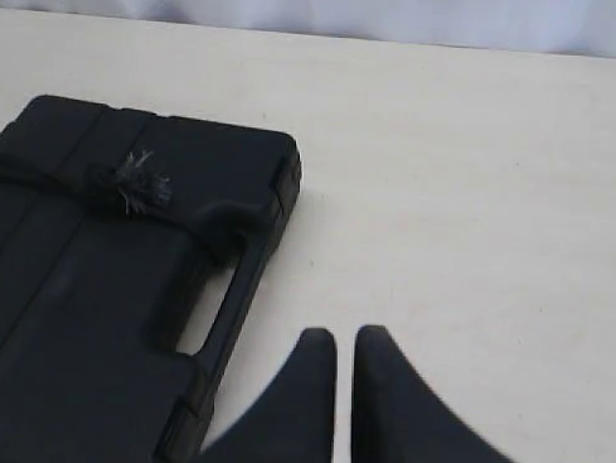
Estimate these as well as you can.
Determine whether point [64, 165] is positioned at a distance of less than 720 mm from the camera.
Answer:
Yes.
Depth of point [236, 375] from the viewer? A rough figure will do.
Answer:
That's 402 mm.
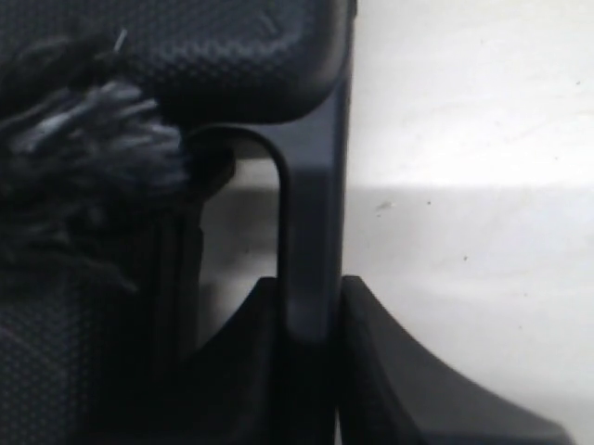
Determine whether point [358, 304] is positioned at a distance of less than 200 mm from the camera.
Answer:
Yes.
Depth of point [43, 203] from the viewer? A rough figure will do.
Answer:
That's 78 mm.
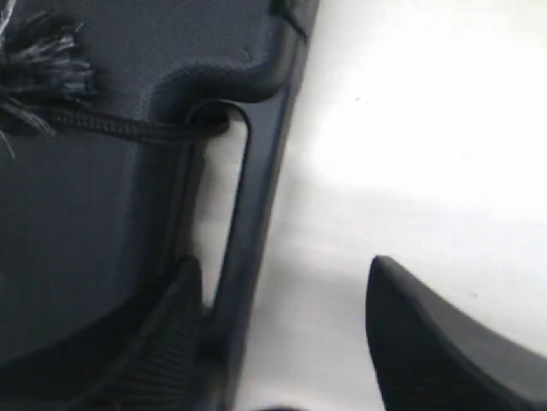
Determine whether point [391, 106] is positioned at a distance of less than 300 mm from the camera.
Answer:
Yes.
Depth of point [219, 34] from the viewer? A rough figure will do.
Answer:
That's 138 mm.
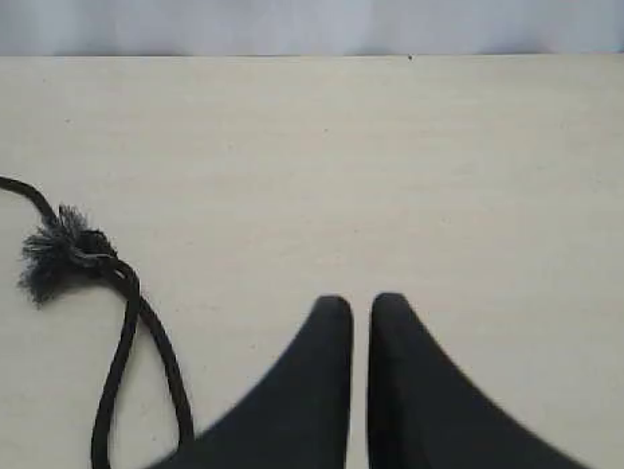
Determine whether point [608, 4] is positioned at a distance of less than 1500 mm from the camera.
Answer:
Yes.
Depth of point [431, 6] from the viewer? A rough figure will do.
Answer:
That's 634 mm.
